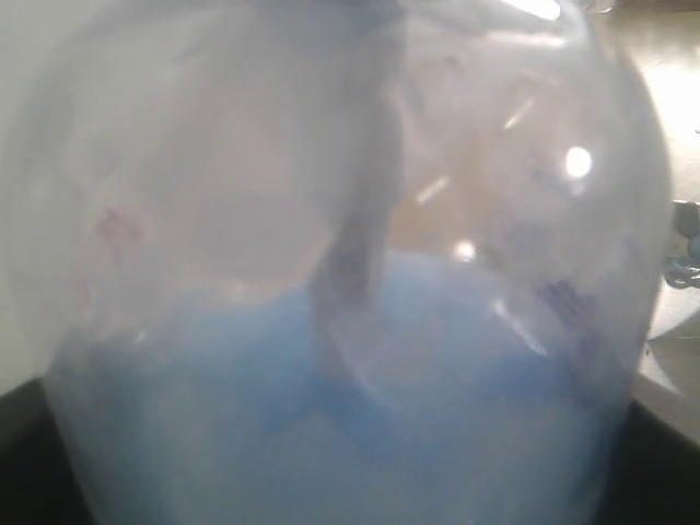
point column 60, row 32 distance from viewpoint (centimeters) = 30.8
